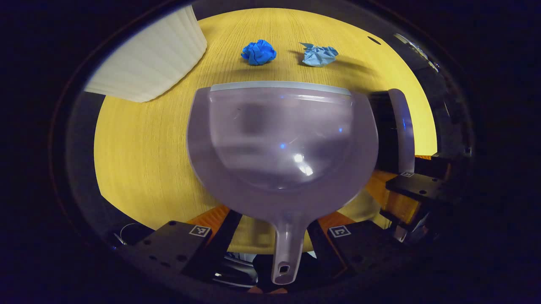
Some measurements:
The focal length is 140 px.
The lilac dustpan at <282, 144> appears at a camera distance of 15.1 cm.
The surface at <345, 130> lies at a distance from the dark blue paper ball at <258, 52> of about 16.5 cm.
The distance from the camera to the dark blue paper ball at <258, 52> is 13.5 cm.
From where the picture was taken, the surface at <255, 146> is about 15.1 cm away.
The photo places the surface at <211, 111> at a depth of 15.0 cm.
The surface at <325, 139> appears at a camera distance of 14.9 cm.
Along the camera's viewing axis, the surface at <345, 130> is 14.5 cm out.
